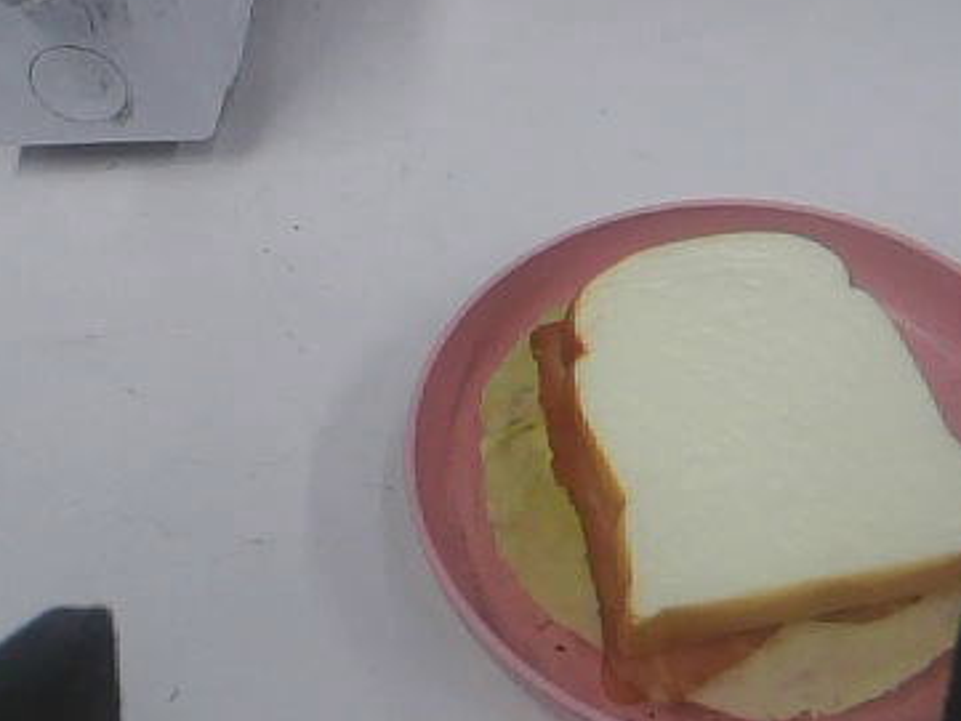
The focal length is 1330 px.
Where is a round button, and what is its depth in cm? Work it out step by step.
Pixel: (81, 83)
Endpoints: (30, 83), (126, 83)
Apparent size = 126 - 30 = 96 px
Real size ≈ 3.6 cm
Distance = focal length × real size / apparent size = 1330 × 3.6 / 96 = 49.9 cm
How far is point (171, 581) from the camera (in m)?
0.415
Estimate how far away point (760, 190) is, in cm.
52.1
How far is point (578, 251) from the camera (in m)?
0.458
